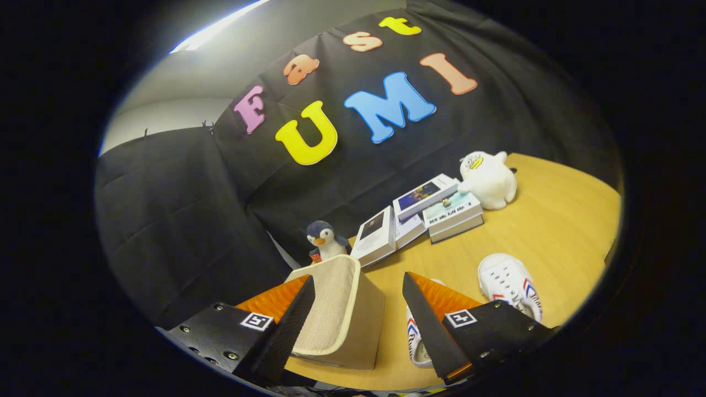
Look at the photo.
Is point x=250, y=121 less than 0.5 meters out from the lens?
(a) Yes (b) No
b
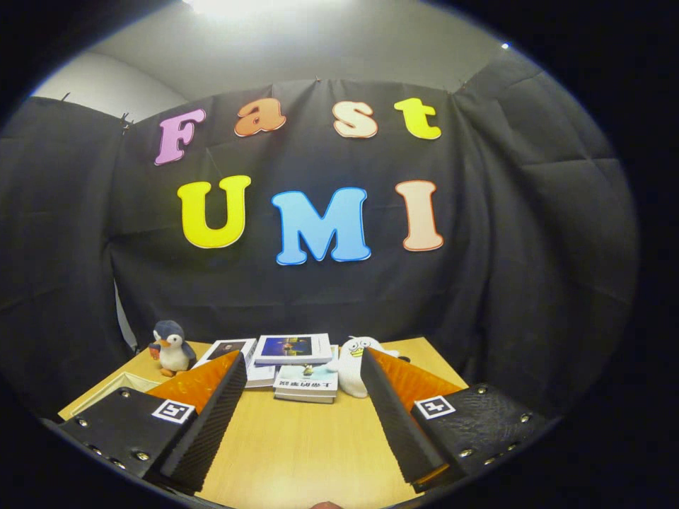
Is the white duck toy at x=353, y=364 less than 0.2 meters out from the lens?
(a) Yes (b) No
b
